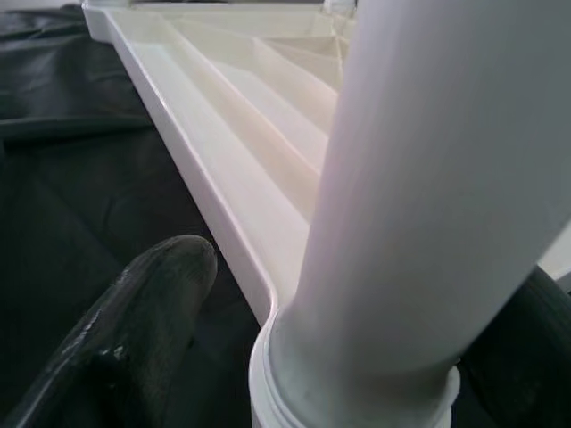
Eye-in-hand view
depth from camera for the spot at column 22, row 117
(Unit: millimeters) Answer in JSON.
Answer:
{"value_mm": 257}
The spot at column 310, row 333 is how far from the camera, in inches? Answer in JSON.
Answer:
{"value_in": 2.6}
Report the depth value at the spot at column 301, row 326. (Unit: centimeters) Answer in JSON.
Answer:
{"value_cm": 6.8}
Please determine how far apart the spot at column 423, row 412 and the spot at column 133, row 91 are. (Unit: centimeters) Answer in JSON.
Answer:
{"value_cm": 31.9}
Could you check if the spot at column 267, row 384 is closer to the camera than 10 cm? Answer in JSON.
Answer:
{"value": true}
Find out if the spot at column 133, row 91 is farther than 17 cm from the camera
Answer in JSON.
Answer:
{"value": true}
